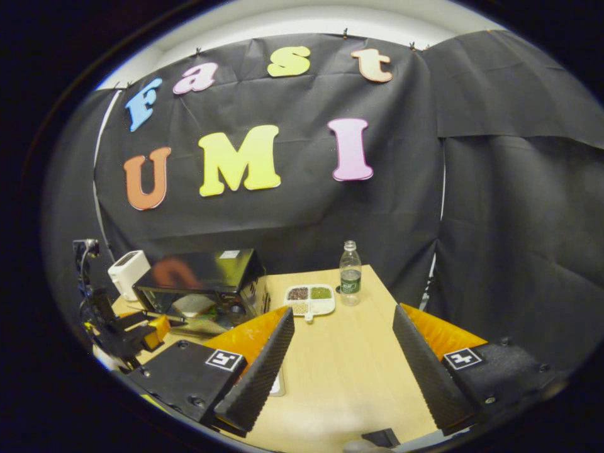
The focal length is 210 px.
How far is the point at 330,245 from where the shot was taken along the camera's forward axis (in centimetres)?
82.1

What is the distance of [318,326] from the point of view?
0.484 meters

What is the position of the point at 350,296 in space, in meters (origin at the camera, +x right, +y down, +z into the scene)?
(0.131, 0.225, 0.535)

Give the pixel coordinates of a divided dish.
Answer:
(309,299)

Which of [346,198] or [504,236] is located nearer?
[504,236]

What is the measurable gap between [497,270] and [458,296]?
0.854ft

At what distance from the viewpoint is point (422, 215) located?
770mm

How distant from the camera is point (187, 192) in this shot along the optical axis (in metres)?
0.752

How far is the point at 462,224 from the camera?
614mm

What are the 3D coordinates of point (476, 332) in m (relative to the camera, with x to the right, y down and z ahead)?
(0.679, 0.497, 0.476)

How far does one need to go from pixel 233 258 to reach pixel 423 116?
0.968 m

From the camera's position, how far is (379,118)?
66.7 centimetres

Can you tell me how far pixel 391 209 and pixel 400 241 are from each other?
0.553 ft

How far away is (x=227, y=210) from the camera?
0.789m

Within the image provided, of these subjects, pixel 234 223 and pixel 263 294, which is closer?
pixel 263 294

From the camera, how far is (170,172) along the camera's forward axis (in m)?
0.728

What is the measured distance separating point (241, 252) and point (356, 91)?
82.2 cm

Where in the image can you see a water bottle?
[349,274]
